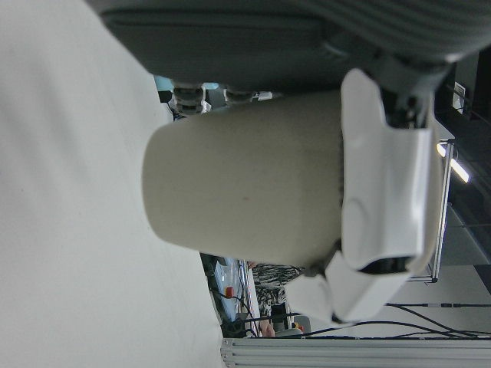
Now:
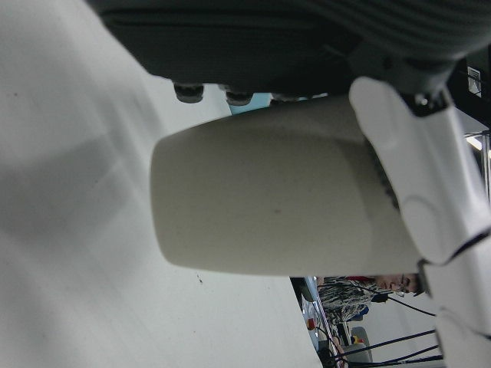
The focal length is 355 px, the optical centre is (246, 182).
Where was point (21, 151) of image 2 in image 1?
out of view
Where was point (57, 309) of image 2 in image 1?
out of view
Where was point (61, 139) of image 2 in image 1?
out of view
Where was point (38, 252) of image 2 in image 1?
out of view
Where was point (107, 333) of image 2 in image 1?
out of view
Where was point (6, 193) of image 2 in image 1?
out of view
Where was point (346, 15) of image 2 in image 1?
on the gripper
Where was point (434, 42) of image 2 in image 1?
on the gripper
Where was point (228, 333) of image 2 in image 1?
[41, 245]
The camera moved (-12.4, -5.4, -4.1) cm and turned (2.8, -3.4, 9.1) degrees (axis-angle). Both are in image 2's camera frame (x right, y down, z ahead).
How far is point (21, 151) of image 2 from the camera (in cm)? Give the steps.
Same point in image 1: out of view, so can't triangulate
Depth: about 16.4 cm
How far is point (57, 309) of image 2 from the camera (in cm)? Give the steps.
Same point in image 1: out of view, so can't triangulate
Depth: about 16.3 cm
